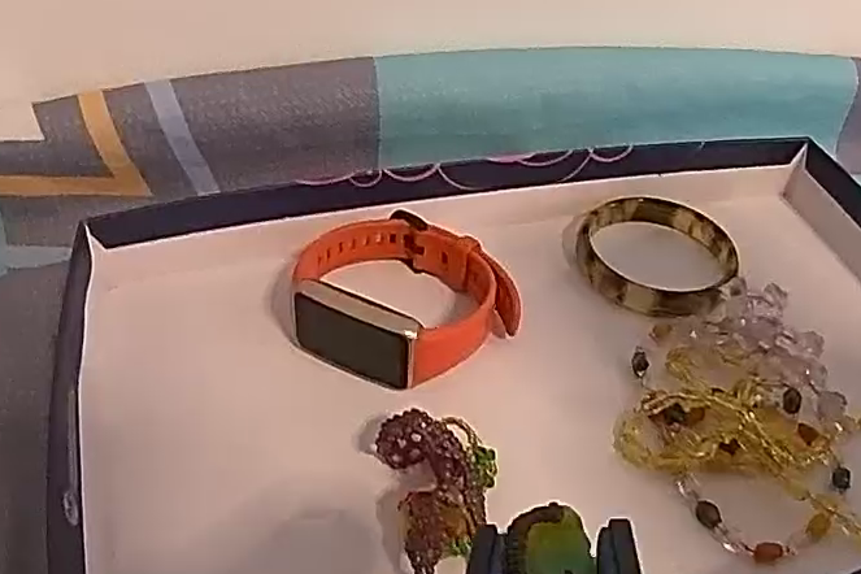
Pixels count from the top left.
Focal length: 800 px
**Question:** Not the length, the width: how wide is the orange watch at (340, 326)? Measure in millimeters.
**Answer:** around 68 millimeters

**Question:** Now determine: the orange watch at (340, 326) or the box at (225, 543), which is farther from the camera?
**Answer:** the orange watch

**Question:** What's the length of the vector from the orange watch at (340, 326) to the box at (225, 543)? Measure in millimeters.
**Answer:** around 72 millimeters

